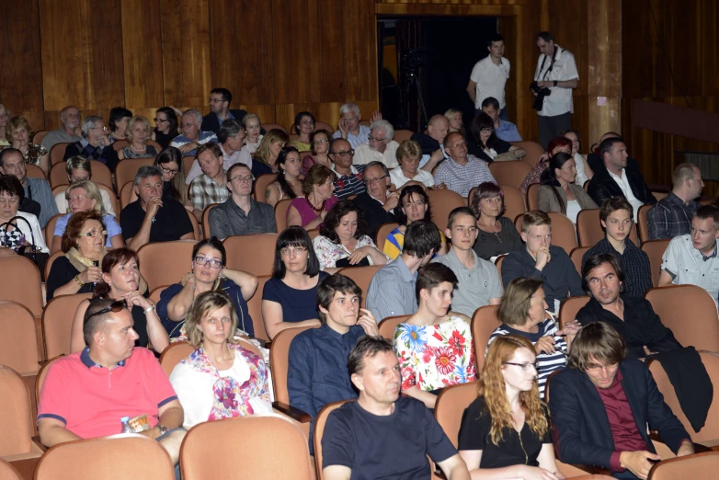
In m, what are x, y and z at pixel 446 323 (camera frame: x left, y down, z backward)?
(-0.38, 0.36, -3.82)

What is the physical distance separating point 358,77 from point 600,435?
24.4 ft

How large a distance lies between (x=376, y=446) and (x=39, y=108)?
698 cm

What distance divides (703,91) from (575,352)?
6743mm

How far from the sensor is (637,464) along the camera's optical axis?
3021mm

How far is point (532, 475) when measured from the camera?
2.91 metres

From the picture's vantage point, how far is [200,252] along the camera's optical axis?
13.2ft

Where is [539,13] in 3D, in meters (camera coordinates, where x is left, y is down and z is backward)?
(-2.15, -2.71, -10.56)

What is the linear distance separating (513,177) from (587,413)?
14.7 ft

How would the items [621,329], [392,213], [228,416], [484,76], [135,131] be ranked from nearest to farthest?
[228,416], [621,329], [392,213], [135,131], [484,76]

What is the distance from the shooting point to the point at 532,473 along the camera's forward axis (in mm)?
2912

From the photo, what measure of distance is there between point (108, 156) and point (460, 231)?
4089 mm

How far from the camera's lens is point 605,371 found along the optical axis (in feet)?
10.6

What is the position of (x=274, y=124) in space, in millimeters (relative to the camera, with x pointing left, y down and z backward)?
(897, -1218, -9305)

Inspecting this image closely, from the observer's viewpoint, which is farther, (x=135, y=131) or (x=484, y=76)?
(x=484, y=76)

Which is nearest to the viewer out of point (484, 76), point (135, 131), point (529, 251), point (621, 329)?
point (621, 329)

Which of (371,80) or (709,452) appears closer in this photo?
(709,452)

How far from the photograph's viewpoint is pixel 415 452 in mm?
2877

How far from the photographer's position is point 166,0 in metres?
9.09

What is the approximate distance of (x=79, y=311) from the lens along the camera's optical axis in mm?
3592

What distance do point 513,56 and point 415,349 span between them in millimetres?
7624

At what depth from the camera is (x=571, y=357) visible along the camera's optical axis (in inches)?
131

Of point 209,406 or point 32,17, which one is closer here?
point 209,406
